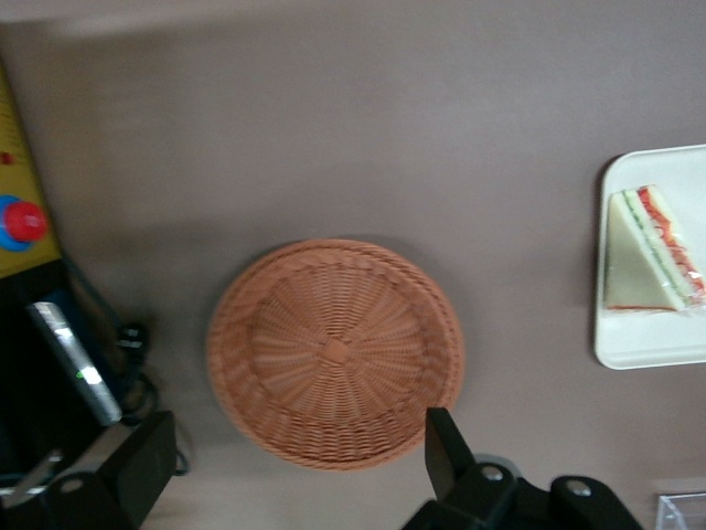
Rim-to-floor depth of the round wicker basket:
43 mm
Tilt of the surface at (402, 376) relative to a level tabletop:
3°
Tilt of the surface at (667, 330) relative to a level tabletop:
2°
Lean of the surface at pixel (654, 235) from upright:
34°
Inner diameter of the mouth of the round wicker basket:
272 mm
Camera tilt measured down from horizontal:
75°
